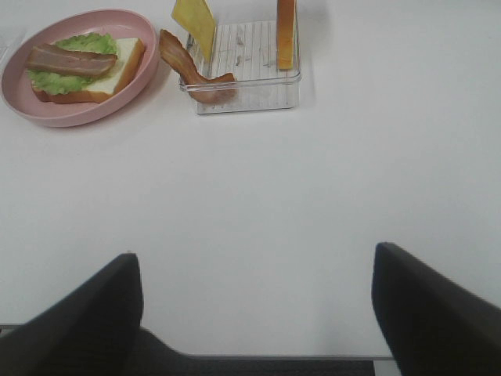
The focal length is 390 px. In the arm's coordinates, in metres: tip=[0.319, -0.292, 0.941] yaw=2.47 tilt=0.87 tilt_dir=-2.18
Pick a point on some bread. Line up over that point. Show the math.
Bread: pixel (119, 77)
Where the gripper would land: (264, 344)
Error right in the image ≈ -0.170 m
Error up in the image ≈ 0.303 m
Image right, in the arm's axes = (cos(yaw), sin(yaw)) = (cos(2.47), sin(2.47)) = (-0.783, 0.622)
Image up, in the arm's axes = (-sin(yaw), cos(yaw)) = (-0.622, -0.783)
Move = error right × image right + error up × image up = -0.170 × (-0.783, 0.622) + 0.303 × (-0.622, -0.783) = (-0.055, -0.343) m
Target = tip + move = (0.319, -0.292) + (-0.055, -0.343) = (0.264, -0.635) m
Length of the move = √((-0.055)² + (-0.343)²) = 0.347 m
Lined up to begin with (within 0.02 m)? 0.347 ≥ 0.02, so no
